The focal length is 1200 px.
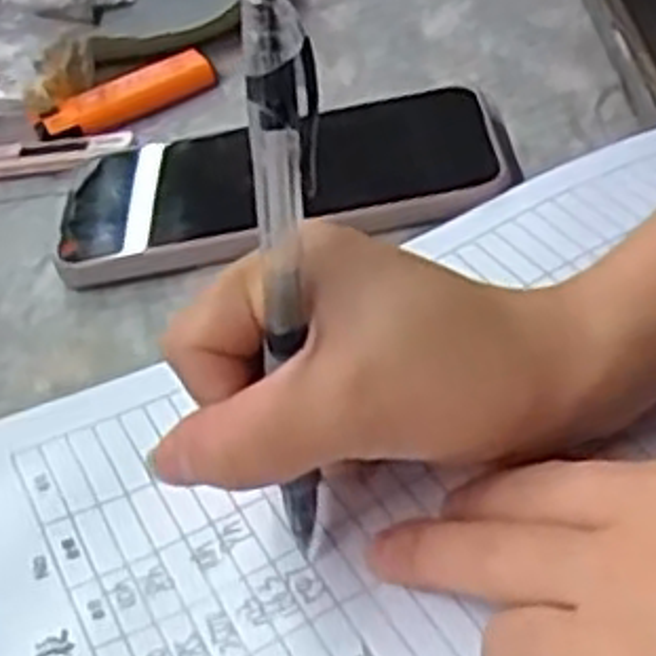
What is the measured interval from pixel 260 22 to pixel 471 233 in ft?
0.526

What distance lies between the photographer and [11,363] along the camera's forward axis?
40.3 centimetres

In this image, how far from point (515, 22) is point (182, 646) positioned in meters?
0.321

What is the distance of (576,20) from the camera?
504 mm

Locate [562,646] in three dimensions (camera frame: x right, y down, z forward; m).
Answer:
(0.045, 0.059, 0.238)

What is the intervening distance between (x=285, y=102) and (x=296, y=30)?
0.016 meters

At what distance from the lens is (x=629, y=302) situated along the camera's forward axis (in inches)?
11.21

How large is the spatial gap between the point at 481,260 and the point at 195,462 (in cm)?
13.9

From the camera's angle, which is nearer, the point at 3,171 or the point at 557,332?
the point at 557,332

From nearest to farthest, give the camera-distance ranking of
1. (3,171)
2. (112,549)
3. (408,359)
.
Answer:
(408,359), (112,549), (3,171)

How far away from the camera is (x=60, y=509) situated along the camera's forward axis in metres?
0.330

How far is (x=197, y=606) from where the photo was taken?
30.5 cm

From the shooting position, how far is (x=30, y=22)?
0.507 meters

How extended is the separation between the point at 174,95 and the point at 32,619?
277mm

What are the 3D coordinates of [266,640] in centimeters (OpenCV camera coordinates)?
(-1.4, 7.2, 29.4)

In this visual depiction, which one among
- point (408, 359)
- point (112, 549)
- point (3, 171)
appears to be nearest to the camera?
point (408, 359)

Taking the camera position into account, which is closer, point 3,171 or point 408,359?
point 408,359

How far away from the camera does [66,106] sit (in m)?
0.510

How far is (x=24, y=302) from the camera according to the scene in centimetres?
42.8

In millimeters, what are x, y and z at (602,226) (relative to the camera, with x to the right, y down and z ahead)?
(89, -33, 385)

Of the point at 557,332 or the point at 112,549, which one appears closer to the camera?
the point at 557,332

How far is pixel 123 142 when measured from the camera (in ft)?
1.594
